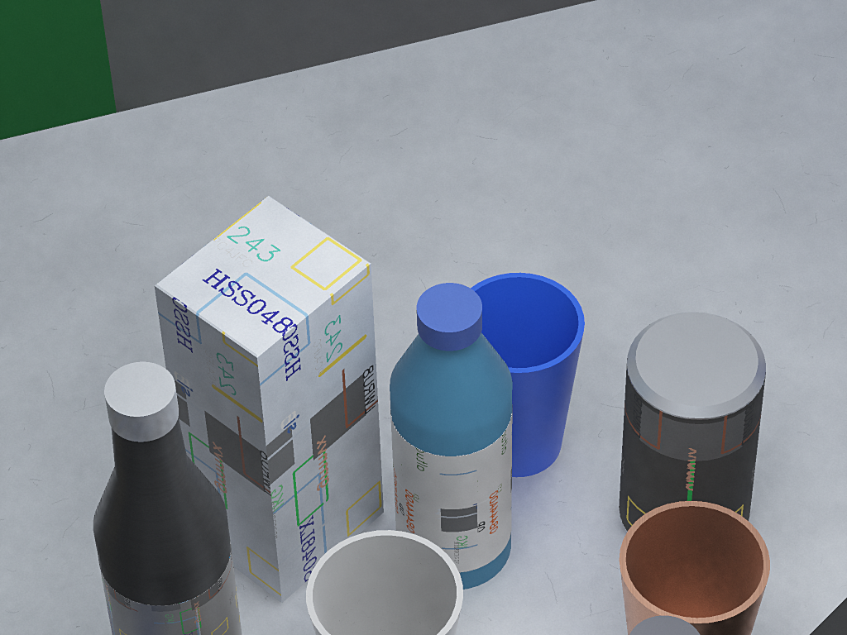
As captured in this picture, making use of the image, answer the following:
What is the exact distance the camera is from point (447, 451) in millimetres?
1301

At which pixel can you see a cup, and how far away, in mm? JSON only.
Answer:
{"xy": [531, 338], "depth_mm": 1420}

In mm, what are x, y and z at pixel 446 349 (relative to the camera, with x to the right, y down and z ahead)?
(10, 14, 1267)

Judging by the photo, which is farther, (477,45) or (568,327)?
(477,45)

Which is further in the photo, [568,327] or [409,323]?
[409,323]

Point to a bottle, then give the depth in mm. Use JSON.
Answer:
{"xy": [160, 519], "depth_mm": 1212}

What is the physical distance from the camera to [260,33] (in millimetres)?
2842

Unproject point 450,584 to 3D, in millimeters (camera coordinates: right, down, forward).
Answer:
(13, 124, 1298)

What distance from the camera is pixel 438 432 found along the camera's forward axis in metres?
1.29

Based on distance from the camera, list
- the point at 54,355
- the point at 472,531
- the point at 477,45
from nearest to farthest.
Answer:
the point at 472,531
the point at 54,355
the point at 477,45

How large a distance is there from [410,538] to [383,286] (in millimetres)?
246

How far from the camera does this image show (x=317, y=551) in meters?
1.38

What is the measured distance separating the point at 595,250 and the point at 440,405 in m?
0.27

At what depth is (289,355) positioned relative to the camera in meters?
1.26

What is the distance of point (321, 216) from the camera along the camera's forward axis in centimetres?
155.4

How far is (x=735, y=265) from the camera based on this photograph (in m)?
1.52

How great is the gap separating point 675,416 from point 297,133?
0.38m

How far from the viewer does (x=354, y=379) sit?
131.9 centimetres

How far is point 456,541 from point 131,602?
0.18m
